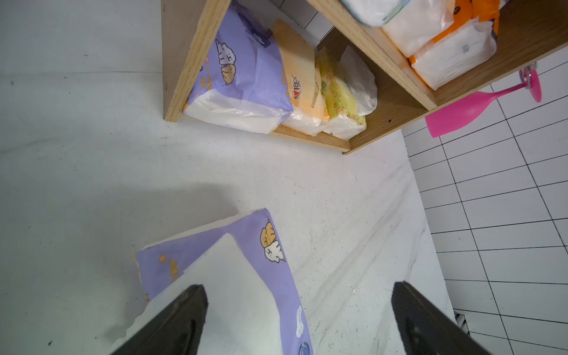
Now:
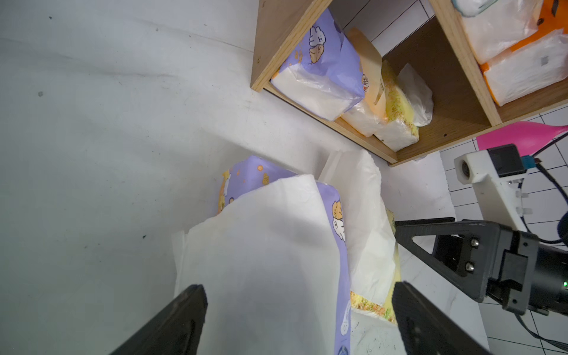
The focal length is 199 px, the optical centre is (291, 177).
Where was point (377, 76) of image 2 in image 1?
[310, 75]
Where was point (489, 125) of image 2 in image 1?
[426, 110]
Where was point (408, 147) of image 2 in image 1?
[358, 135]
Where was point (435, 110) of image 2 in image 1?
[379, 95]
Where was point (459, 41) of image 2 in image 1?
[373, 50]
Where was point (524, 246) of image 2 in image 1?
moved
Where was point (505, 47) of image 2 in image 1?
[426, 40]
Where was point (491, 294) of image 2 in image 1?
moved
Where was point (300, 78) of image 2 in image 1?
[214, 109]
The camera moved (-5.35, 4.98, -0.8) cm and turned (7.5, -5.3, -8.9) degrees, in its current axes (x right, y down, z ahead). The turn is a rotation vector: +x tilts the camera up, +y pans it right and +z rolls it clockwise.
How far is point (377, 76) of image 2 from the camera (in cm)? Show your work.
Match in image 1: (310, 75)
Lens distortion: small, but non-square pixels can throw off triangulation
Estimated depth ≈ 28.5 cm
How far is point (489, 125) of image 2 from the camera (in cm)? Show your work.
Match in image 1: (426, 110)
Lens distortion: small
Without the rotation = (426, 110) rotated by (-7.5, 5.3, 8.9) degrees = (458, 158)
Disparity in y = 158 − 125 = 33 px
Pixels from centre = 158 − 177 = -19 px
Depth = (focal length × move down − pixels from centre × move ahead) / disparity = (199 × 4.98 − (-19) × (-0.8)) / 33 = (991.02 − 15.2) / 33 = 975.82 / 33 = 29.6 cm
